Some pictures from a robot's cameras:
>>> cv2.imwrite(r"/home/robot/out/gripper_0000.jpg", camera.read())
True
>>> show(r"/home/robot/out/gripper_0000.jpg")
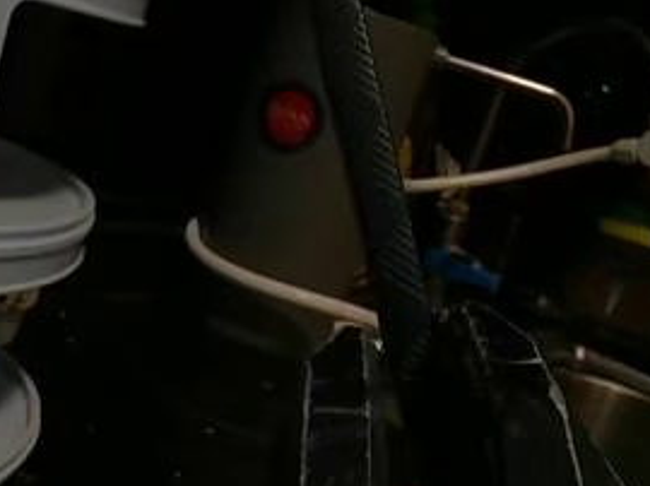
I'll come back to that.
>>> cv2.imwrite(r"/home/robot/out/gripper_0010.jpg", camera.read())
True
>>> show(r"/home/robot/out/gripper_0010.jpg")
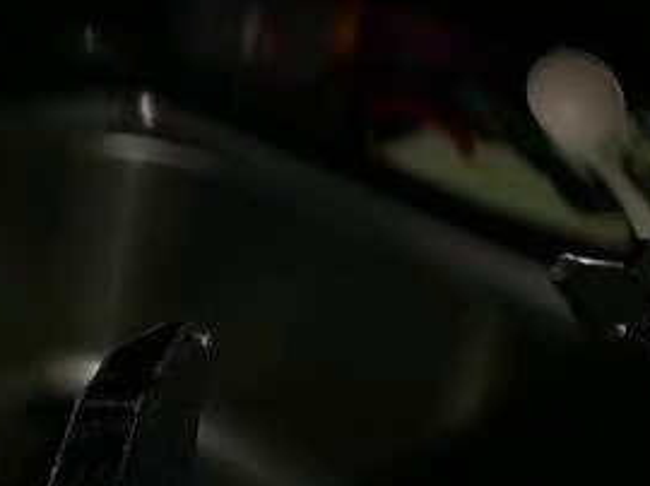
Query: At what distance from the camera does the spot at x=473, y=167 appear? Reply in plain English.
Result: Estimated at 0.630 m.
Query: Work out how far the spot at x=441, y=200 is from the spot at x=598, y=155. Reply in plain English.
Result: Best guess: 0.138 m.
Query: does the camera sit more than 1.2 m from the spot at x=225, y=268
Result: no
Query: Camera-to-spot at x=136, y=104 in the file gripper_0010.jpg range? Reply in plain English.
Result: Roughly 0.681 m.
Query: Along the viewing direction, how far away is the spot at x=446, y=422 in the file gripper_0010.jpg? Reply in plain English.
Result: Approximately 0.548 m.
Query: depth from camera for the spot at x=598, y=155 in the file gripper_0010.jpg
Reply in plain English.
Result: Depth: 0.661 m.
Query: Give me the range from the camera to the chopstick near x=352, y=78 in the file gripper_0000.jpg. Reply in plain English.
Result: It's about 0.103 m away.
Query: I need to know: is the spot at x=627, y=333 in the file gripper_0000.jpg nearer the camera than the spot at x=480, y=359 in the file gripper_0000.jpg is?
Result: no
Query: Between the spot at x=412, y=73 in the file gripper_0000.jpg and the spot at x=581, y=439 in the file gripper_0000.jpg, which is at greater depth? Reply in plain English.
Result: The spot at x=412, y=73 in the file gripper_0000.jpg lies farther out.
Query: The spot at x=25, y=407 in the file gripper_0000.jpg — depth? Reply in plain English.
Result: About 0.445 m.
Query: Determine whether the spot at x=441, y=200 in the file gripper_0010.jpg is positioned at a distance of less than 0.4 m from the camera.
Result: no
